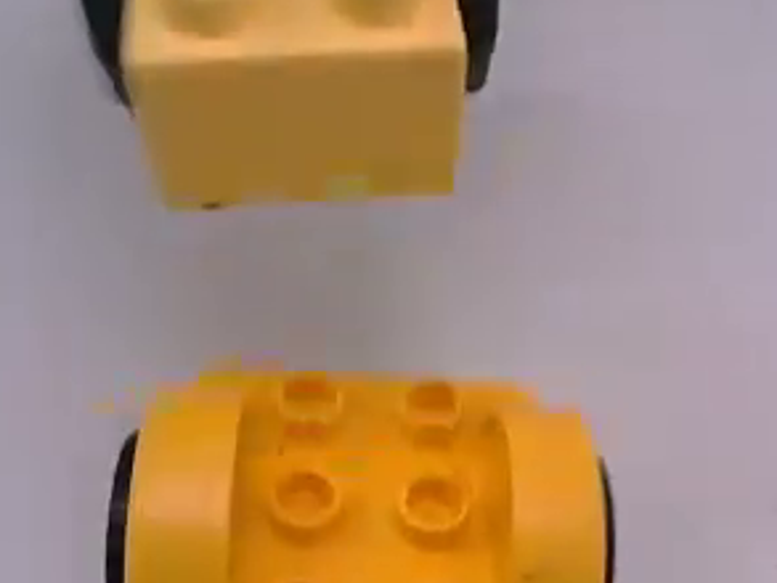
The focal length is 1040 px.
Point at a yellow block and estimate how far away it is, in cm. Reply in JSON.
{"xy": [290, 9], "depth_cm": 10.2}
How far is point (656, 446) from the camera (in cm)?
17.6
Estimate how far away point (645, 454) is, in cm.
17.4
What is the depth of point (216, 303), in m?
0.182
